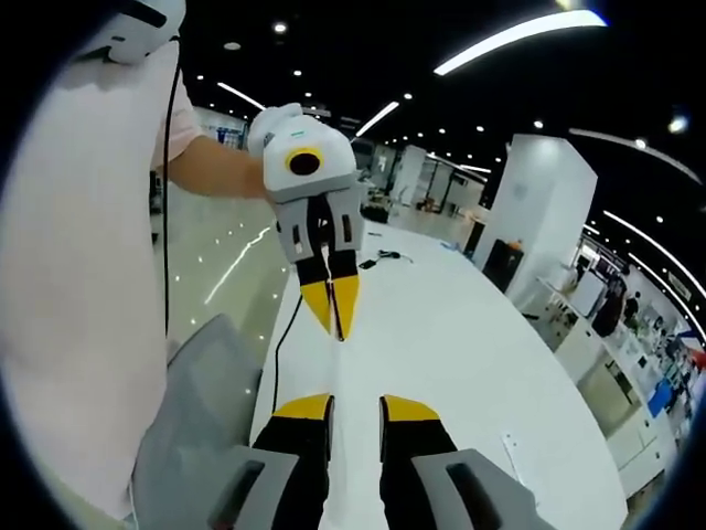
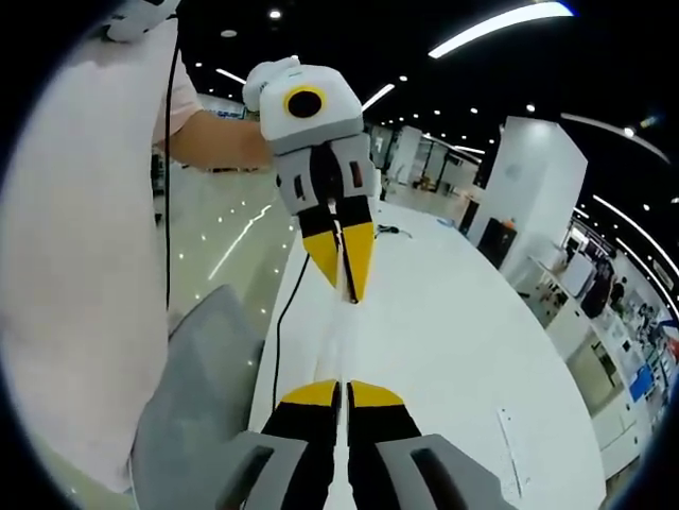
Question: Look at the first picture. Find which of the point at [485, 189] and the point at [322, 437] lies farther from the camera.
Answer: The point at [485, 189].

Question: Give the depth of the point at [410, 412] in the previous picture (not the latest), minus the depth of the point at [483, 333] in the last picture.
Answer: -54.9 cm.

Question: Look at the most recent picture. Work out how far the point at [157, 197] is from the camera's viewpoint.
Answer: Around 296.0 cm.

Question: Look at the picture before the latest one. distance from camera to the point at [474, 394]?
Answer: Around 52.2 cm.

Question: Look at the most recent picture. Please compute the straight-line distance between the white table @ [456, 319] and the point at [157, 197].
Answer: Around 471.8 cm.

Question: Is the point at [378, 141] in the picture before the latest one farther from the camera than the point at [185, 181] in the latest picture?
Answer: Yes.

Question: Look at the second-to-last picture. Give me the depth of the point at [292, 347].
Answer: Around 54.5 cm.

